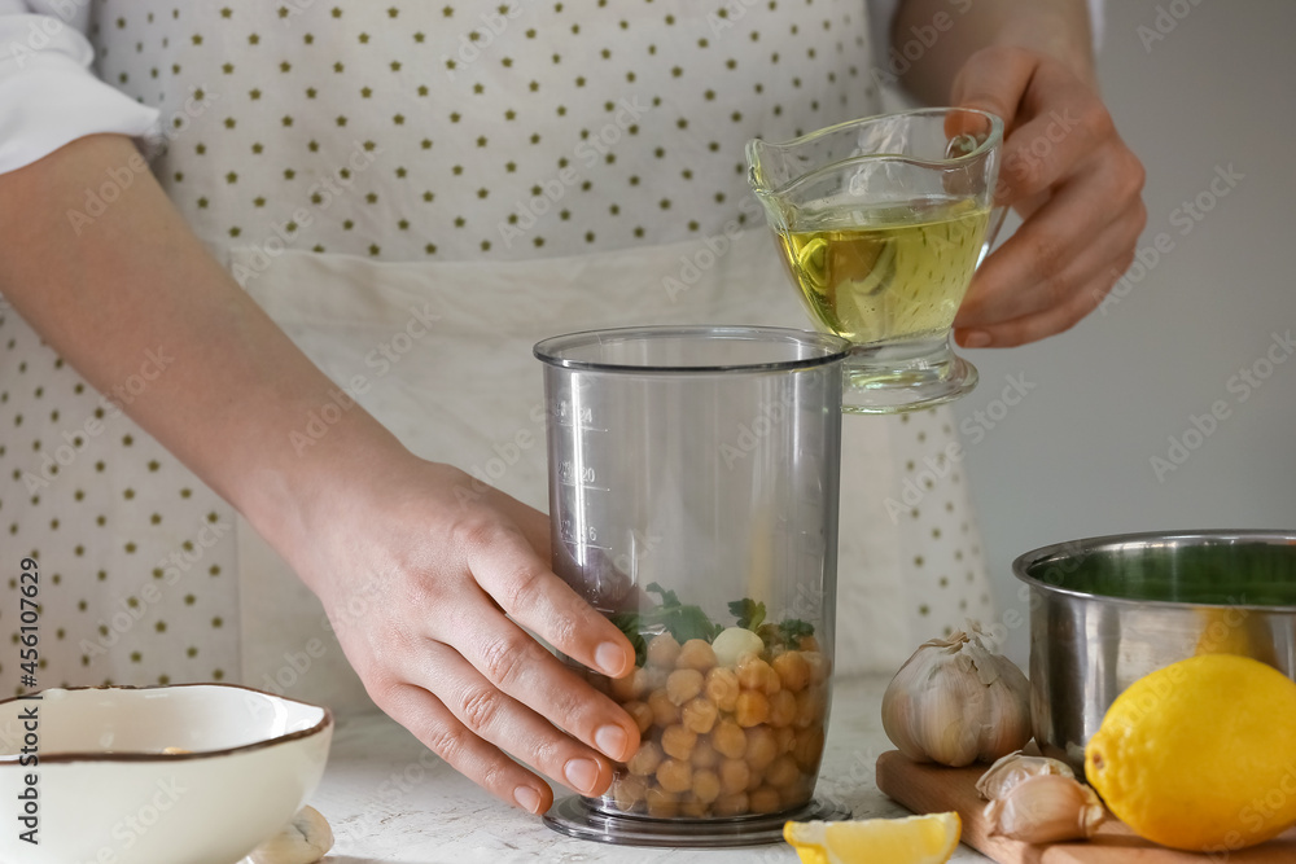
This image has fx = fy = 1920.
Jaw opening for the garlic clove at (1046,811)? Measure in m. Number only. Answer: 0.021
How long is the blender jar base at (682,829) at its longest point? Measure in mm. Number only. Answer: 99
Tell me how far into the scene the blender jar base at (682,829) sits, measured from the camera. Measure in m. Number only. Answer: 0.620
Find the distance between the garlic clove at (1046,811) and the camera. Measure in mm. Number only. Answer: 597
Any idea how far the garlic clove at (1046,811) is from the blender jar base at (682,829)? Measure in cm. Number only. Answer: 11.6
